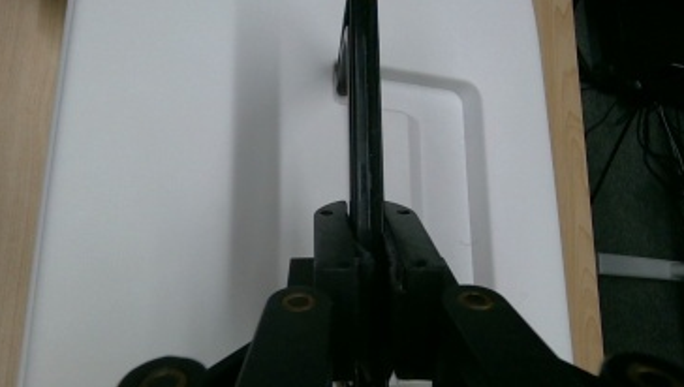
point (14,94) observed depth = 24.7 cm
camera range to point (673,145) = 151.9 cm
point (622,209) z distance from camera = 138.1 cm
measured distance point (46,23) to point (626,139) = 165.7 cm
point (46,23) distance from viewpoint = 25.9 cm
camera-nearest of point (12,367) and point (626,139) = point (12,367)
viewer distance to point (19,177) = 24.2 cm
